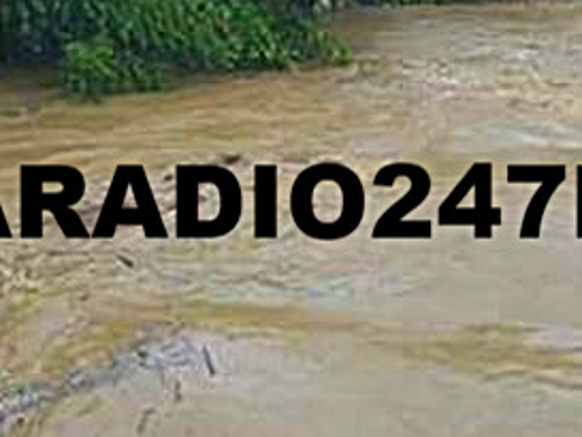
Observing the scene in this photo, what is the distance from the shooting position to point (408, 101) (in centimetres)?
1597

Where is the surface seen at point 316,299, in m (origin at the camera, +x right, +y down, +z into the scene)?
(0.15, 0.48, 8.61)

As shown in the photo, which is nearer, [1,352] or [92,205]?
[1,352]

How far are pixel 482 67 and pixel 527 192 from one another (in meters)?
7.15

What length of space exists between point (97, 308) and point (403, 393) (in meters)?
2.10

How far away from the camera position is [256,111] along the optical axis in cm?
1496

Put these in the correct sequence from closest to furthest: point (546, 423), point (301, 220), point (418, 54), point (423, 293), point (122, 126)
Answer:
point (546, 423) → point (423, 293) → point (301, 220) → point (122, 126) → point (418, 54)

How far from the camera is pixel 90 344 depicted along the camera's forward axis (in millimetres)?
7823

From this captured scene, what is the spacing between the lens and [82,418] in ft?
22.3

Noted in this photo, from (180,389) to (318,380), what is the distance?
70 cm

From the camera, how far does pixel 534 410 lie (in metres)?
7.00

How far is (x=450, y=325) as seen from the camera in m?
8.24

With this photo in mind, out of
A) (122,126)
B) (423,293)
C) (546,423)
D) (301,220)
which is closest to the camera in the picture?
(546,423)

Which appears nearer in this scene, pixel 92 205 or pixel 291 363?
pixel 291 363

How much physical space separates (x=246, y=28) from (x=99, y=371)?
10153 mm

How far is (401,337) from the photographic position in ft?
26.3

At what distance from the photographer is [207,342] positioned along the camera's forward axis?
25.8 feet

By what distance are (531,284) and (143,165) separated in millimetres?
4520

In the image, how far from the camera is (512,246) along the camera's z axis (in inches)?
389

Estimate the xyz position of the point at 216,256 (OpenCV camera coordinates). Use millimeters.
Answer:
(-490, 251, 9561)

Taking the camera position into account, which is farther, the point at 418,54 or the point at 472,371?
the point at 418,54

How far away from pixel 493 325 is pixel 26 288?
2796mm

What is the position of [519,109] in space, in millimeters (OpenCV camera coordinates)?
(2424, -1157, 15514)
